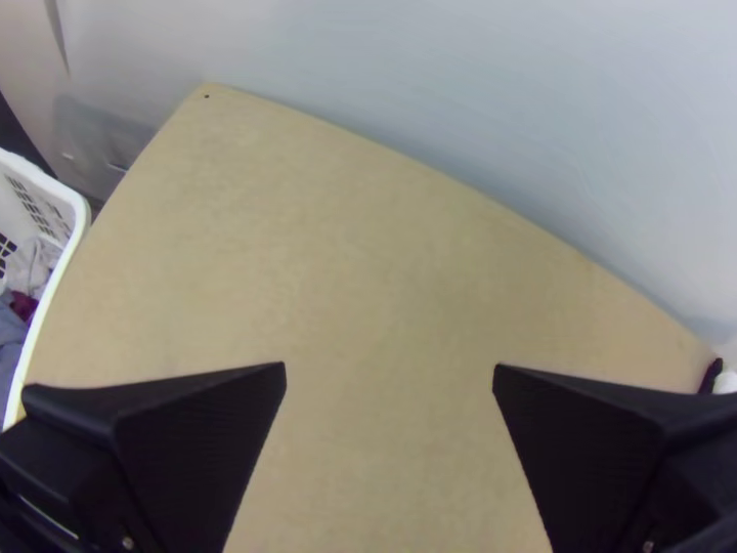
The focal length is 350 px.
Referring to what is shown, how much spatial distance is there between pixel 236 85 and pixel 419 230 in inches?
12.28

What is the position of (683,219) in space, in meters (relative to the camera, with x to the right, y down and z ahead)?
(0.448, -0.085, 0.350)

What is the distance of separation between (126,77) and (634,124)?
0.72 m

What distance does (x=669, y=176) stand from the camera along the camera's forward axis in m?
0.31

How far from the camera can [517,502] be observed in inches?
12.26

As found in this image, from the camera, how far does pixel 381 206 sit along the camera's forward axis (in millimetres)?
394

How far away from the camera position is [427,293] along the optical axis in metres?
0.37

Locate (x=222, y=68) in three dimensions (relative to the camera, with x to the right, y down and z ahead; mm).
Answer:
(-195, -273, 377)

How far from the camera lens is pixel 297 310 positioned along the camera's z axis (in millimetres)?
333

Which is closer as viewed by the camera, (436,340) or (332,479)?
(332,479)

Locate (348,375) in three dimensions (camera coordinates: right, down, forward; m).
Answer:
(-0.019, 0.093, 0.324)

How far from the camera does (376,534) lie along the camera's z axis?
0.27 meters

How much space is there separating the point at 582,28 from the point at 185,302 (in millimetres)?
459

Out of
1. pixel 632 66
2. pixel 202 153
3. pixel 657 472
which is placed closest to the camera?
pixel 657 472

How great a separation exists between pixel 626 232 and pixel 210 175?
22.34 inches

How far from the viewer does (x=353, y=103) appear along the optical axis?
15.47 inches

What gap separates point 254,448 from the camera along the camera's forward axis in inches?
3.28

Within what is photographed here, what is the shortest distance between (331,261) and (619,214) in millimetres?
399

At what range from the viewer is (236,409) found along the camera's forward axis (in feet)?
0.25

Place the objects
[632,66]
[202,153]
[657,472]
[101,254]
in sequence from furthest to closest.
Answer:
1. [202,153]
2. [101,254]
3. [632,66]
4. [657,472]

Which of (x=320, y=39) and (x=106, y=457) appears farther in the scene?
(x=320, y=39)

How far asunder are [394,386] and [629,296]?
16.59 inches

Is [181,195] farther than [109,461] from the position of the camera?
Yes
